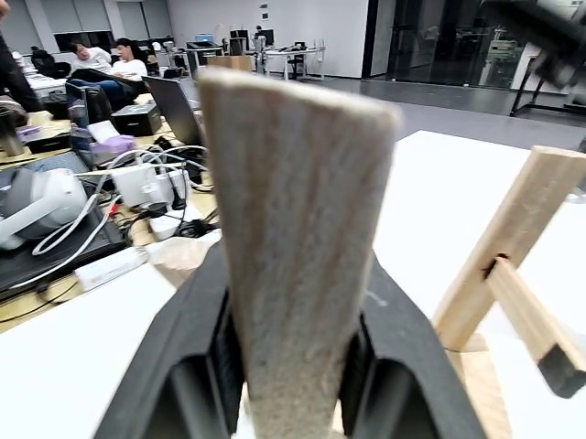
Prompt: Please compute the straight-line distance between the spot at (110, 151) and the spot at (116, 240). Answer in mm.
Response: 538 mm

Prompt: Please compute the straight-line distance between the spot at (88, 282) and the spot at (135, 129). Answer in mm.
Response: 972 mm

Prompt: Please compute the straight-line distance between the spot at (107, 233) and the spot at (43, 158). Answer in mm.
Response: 725 mm

